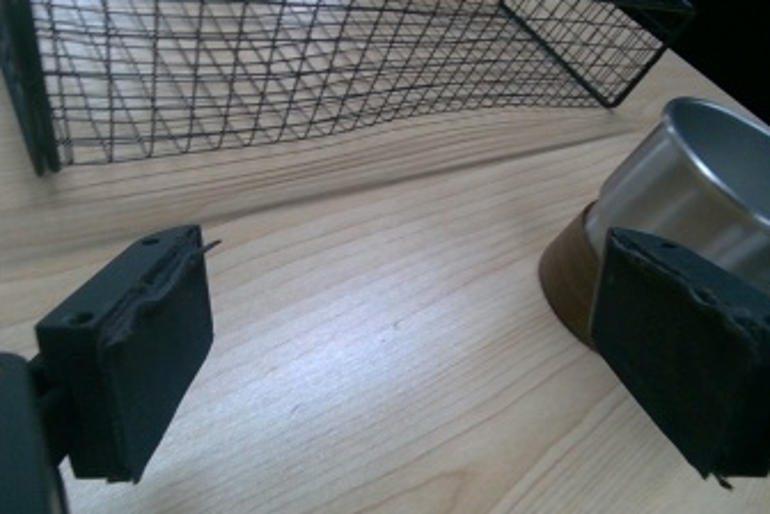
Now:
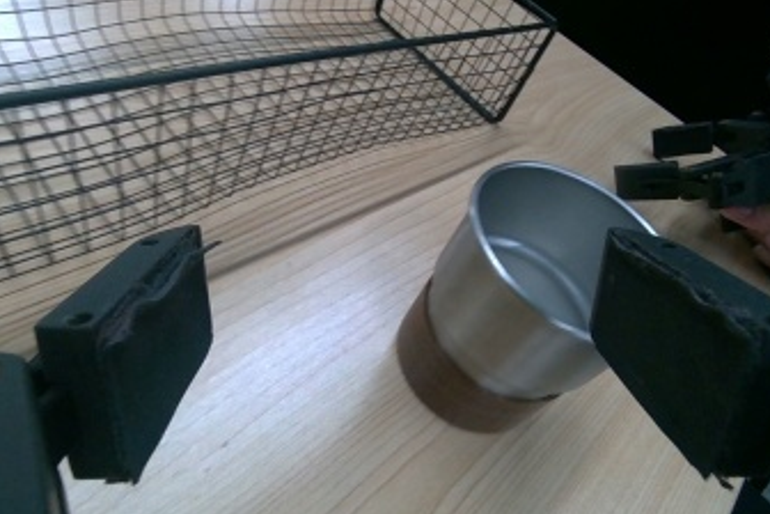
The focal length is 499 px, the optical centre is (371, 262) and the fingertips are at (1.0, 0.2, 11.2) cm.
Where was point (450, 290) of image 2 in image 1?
[636, 201]
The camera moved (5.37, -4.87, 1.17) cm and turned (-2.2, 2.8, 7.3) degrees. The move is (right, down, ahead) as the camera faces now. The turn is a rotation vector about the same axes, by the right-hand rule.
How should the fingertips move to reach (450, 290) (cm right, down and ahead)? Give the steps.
In image 1: (636, 201)
Lens distortion: small
Without the rotation = (636, 201) rotated by (2.2, -2.8, -7.3) degrees = (596, 152)
Parallax in x = 596 - 450 = 146 px
Pixels from centre = 596 - 371 = 225 px
Depth = (focal length * move right - pixels from centre * move ahead) / parallax = (499 * 5.37 - 225 * 1.17) / 146 = (2679.63 - 263.25) / 146 = 2416.38 / 146 = 16.6 cm
Right of the camera = (x - centre x) * depth / focal length = (450 - 371) * 16.6 / 499 = 2.6 cm
Down from the camera = (y - centre y) * depth / focal length = (290 - 262) * 16.6 / 499 = 0.9 cm
From the fingertips = (right, down, depth) - fingertips = (2.6, 0.9, 16.6) - (1.0, 0.2, 11.2) = (1.6, 0.7, 5.4) cm
Between the fingers? no
